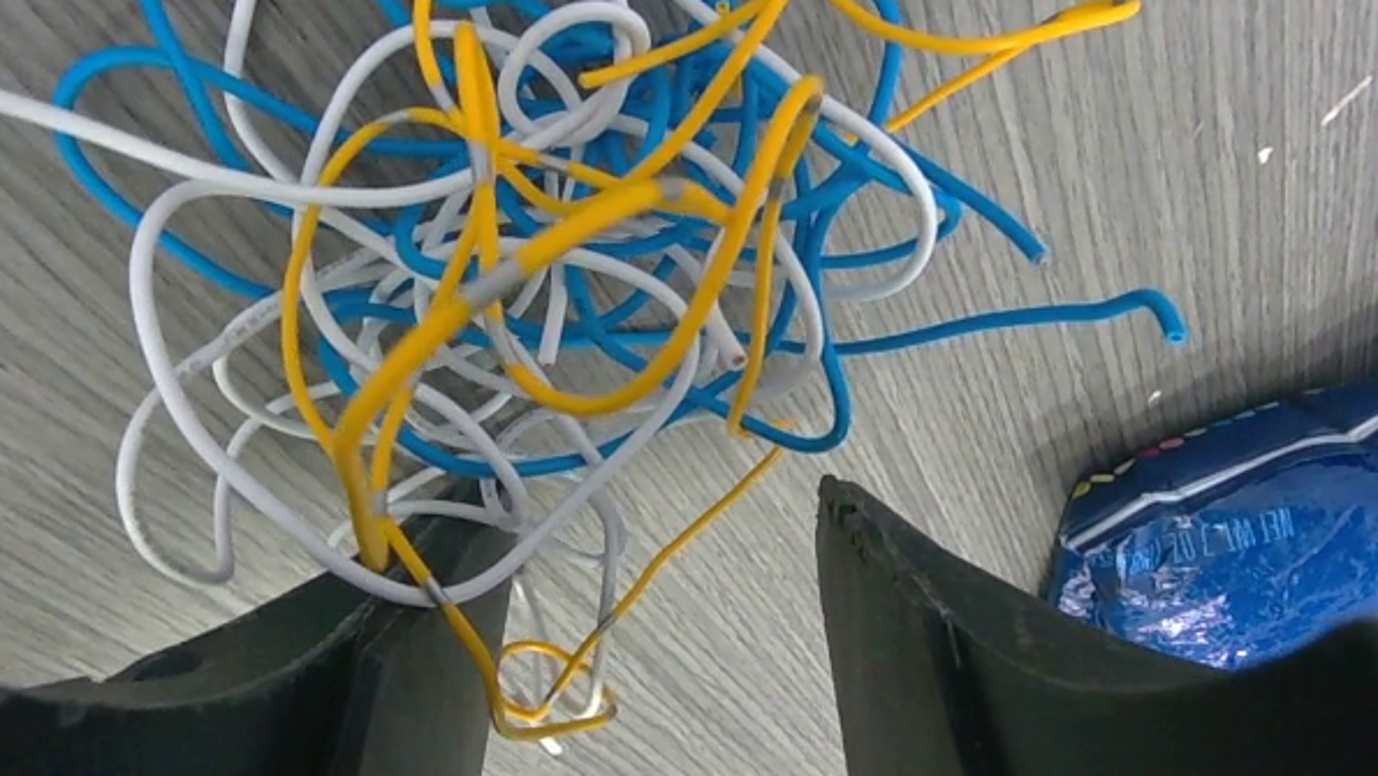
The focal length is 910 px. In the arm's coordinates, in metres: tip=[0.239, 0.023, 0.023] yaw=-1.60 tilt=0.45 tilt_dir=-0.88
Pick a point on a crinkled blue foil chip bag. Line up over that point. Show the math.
Crinkled blue foil chip bag: at (1261, 531)
Spot straight below the gripper: (639, 455)
Error right in the picture ≈ 0.127 m
Error up in the picture ≈ -0.031 m
Picture right, in the arm's axes = (cos(yaw), sin(yaw)) = (cos(-1.60), sin(-1.60)) = (-0.029, -1.000)
Picture up, in the arm's axes = (-sin(yaw), cos(yaw)) = (1.000, -0.029)
Move = error right × picture right + error up × picture up = 0.127 × (-0.029, -1.000) + (-0.031) × (1.000, -0.029) = (-0.035, -0.126) m
New position = tip + move = (0.239, 0.023) + (-0.035, -0.126) = (0.204, -0.103) m
Length of the move = √((-0.035)² + (-0.126)²) = 0.131 m
Lined up already (within 0.02 m)? 0.131 ≥ 0.02, so no
